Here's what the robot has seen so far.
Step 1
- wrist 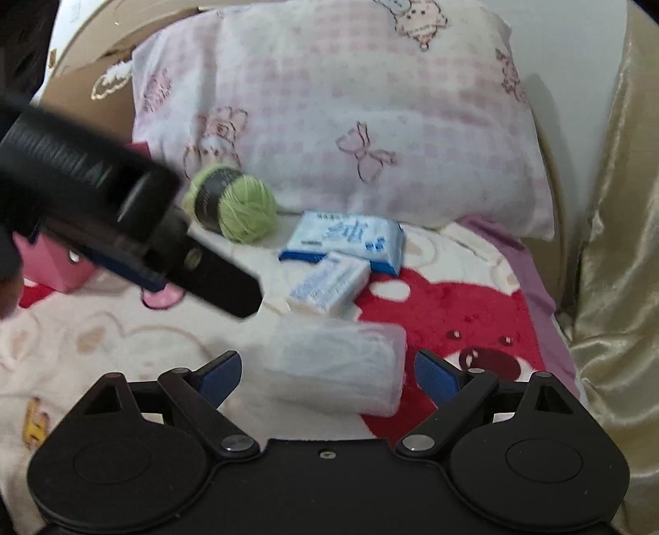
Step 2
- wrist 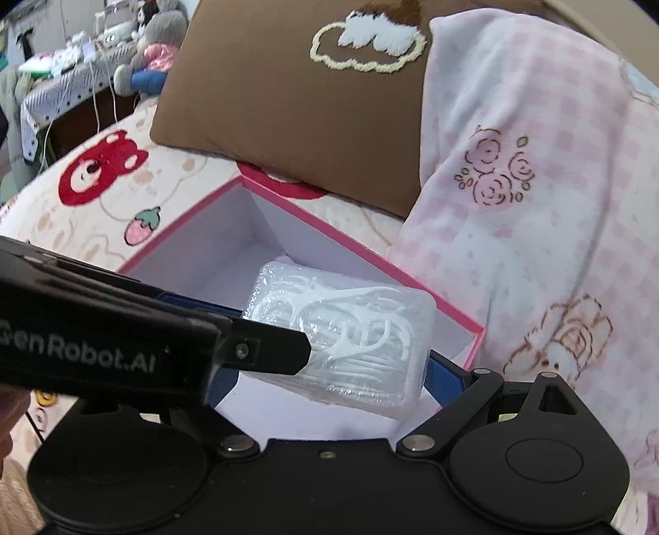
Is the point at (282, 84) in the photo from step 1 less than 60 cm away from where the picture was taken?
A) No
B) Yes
B
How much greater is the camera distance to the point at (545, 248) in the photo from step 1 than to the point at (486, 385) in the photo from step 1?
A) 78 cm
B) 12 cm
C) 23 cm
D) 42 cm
D
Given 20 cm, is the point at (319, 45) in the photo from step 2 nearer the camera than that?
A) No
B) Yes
A
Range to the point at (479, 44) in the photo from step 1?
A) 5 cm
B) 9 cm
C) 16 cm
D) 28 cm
D
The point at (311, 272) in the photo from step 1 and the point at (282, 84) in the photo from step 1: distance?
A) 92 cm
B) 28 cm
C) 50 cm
B
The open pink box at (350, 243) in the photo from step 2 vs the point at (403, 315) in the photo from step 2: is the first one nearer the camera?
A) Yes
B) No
B
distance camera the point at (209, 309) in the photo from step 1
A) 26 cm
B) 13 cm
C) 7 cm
A
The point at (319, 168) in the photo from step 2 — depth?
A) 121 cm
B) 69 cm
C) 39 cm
C
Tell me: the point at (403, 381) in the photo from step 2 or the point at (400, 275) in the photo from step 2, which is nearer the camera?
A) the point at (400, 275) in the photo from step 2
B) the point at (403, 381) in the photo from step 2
B
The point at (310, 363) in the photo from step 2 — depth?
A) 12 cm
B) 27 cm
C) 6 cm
A
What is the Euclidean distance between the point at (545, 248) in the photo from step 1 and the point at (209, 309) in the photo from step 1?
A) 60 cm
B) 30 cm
A
